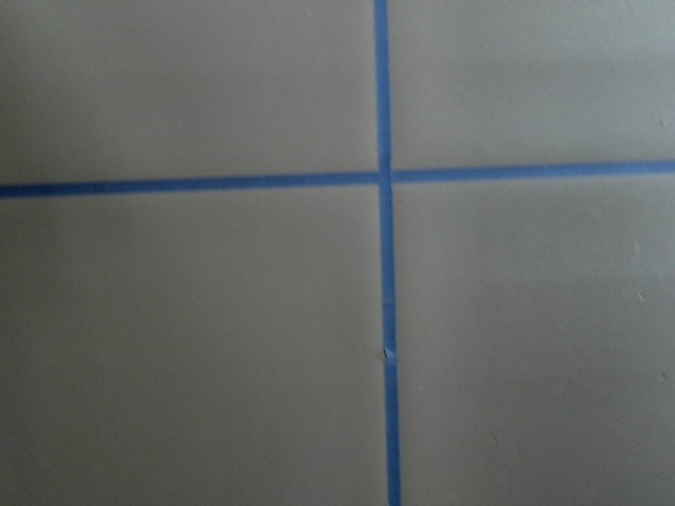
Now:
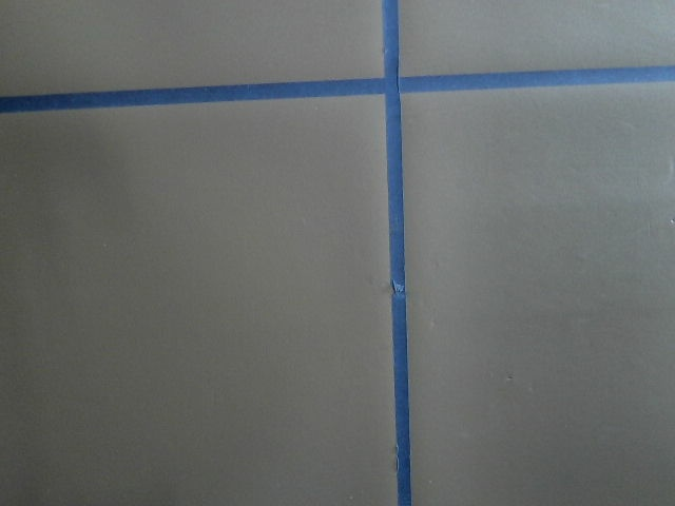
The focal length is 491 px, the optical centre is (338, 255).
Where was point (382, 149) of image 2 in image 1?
[376, 231]
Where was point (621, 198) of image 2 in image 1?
[592, 277]
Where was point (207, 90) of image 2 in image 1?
[223, 179]
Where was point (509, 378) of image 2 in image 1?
[494, 442]
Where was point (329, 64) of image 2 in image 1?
[330, 159]
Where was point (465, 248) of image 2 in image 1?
[451, 320]
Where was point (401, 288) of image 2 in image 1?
[392, 355]
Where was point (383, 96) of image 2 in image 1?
[376, 186]
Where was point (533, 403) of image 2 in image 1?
[517, 465]
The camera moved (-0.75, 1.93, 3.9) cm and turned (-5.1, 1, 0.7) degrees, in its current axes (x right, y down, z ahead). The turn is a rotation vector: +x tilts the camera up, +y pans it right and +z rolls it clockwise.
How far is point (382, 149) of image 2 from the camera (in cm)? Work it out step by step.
In image 1: (376, 231)
Lens distortion: small
Without the rotation = (376, 231) rotated by (5.1, -1, -0.7) degrees = (367, 187)
Parallax in y = 187 - 149 = 38 px
Pixels from centre = 187 - 255 = -68 px
Depth = (focal length * move down - pixels from centre * move ahead) / parallax = (491 * 1.93 - (-68) * 3.9) / 38 = (947.63 - (-265.2)) / 38 = 1212.83 / 38 = 31.9 cm
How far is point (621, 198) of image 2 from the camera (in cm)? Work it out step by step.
In image 1: (592, 277)
Lens distortion: small
Without the rotation = (592, 277) rotated by (5.1, -1, -0.7) degrees = (581, 230)
Parallax in x = 581 - 621 = -40 px
Pixels from centre = 581 - 338 = 243 px
Depth = (focal length * move right - pixels from centre * move ahead) / parallax = (491 * (-0.75) - 243 * 3.9) / (-40) = (-368.25 - 947.7) / (-40) = -1315.95 / (-40) = 32.9 cm
